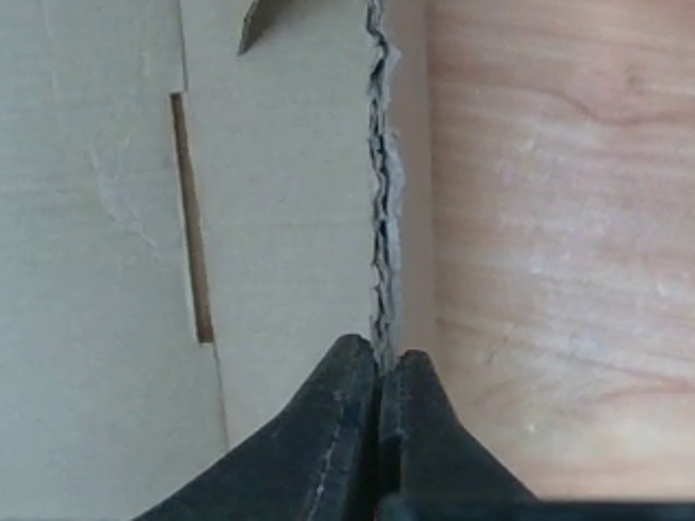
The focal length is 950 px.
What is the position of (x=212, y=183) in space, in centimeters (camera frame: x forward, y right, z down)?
(21.4, -3.0, -1.7)

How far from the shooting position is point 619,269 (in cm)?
22.1

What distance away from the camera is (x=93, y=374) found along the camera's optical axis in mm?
227

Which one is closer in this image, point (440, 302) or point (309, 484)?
point (309, 484)

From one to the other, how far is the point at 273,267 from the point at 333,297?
1.5 cm

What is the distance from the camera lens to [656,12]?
0.684 feet

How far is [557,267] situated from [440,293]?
0.03m

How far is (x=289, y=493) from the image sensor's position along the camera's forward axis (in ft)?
0.28

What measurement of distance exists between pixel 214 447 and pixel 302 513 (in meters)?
0.15

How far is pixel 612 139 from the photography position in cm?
21.5

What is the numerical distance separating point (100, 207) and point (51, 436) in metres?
0.06

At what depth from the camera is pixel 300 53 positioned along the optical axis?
206mm

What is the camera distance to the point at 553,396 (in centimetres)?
22.9

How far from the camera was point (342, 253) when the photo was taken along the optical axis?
0.705 feet

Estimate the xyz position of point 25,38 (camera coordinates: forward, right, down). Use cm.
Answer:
(21.2, -7.0, -4.9)

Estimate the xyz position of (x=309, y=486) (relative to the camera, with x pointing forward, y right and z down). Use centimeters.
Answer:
(8.8, -0.3, 2.1)

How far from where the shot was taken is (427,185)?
21.9cm

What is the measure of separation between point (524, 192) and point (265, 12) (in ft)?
0.24

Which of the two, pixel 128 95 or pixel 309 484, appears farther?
pixel 128 95

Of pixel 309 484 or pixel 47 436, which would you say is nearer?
pixel 309 484

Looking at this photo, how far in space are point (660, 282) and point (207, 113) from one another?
0.11m
